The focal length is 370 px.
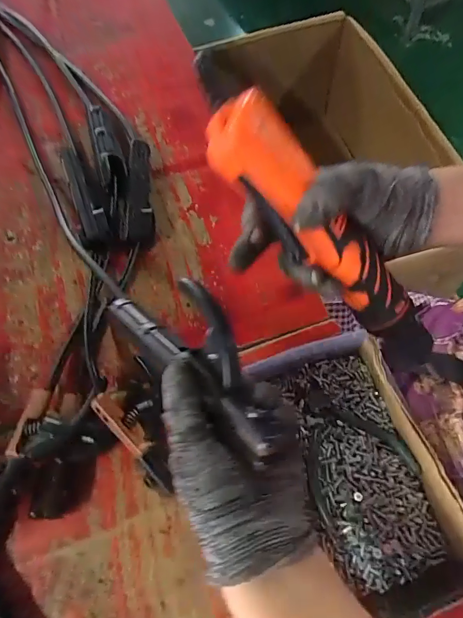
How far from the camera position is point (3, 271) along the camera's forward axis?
435mm

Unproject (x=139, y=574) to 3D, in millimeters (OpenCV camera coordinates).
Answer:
(-75, 218, 298)

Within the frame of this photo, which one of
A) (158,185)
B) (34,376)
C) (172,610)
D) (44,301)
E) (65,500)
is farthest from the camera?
(158,185)

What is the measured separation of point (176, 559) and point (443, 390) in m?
0.270

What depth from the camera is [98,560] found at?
30.4cm

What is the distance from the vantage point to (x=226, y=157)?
0.670 feet

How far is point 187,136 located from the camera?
0.521 meters

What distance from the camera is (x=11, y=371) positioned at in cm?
37.7

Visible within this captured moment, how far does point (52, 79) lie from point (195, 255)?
397mm

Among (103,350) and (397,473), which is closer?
(397,473)

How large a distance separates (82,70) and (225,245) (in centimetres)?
40.1

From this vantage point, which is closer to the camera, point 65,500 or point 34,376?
point 65,500

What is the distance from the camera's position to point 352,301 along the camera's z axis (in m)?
0.258

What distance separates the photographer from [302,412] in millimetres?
329

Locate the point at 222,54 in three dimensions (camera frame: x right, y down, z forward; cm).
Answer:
(-2.0, -62.1, 90.6)

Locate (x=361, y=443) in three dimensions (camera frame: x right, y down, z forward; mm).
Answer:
(115, 119, 318)

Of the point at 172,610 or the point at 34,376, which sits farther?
the point at 34,376

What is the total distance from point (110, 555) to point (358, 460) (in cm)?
22.4

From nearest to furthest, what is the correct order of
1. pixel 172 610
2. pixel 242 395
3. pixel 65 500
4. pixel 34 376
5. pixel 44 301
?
pixel 242 395 → pixel 172 610 → pixel 65 500 → pixel 34 376 → pixel 44 301

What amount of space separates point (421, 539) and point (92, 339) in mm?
355

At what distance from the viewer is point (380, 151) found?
4.087 ft

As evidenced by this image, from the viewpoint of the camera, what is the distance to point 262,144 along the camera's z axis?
8.20 inches

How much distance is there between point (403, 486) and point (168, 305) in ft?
0.930
